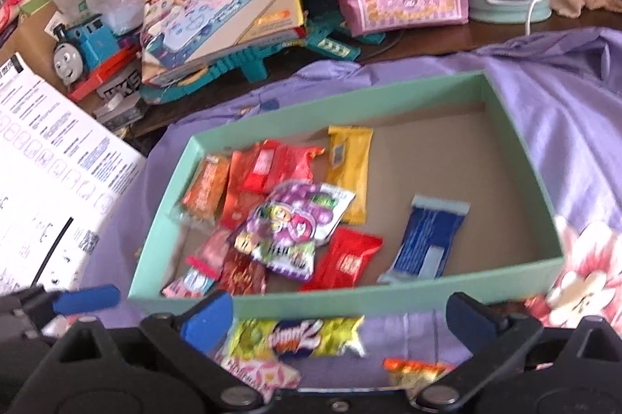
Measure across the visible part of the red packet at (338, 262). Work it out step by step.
True size ≈ 3.6 cm
Edge pixels: (325, 255), (360, 276)
Apparent size = √((360 - 325)² + (276 - 255)²) = 41 px
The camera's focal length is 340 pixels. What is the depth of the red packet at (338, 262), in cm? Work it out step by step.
Distance from the camera = focal length × true size / apparent size = 340 × 3.6 / 41 = 29.9 cm
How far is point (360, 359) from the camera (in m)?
0.252
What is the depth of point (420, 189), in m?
0.333
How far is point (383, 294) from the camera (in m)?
0.230
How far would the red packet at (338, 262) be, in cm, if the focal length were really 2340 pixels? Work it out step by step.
Distance from the camera = focal length × true size / apparent size = 2340 × 3.6 / 41 = 205.5 cm
